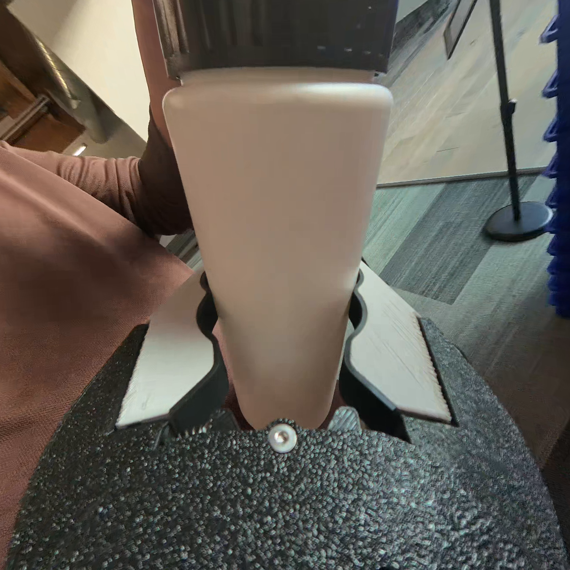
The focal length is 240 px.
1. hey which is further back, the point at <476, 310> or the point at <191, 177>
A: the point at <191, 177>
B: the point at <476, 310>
B
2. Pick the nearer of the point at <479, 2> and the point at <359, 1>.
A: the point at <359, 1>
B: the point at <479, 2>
A
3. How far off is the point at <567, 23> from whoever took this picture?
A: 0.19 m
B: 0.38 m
B
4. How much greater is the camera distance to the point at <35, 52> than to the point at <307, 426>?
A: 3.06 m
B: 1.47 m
A
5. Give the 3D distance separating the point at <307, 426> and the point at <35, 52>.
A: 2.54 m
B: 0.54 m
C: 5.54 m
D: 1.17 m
C
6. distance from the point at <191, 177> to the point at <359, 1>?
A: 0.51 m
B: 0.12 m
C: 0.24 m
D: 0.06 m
D
